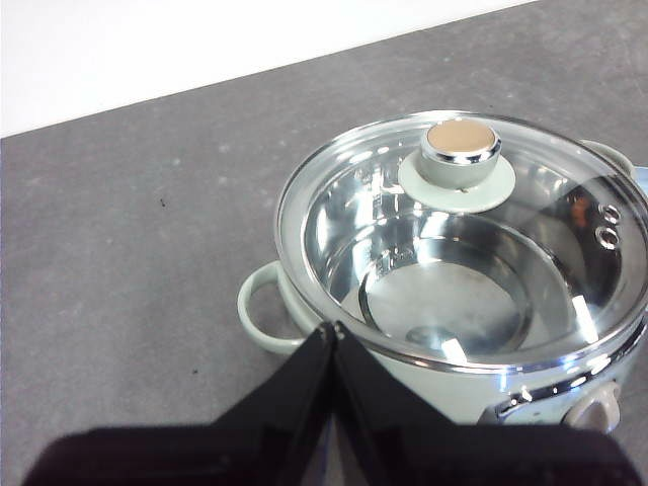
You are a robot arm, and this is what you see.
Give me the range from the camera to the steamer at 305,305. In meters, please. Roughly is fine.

0.27 metres

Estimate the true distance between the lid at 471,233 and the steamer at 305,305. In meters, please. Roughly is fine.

0.19 metres

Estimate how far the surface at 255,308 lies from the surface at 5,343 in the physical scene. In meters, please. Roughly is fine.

0.24 metres

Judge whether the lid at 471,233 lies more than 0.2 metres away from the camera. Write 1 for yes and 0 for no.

1

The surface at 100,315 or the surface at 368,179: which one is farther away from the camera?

the surface at 100,315

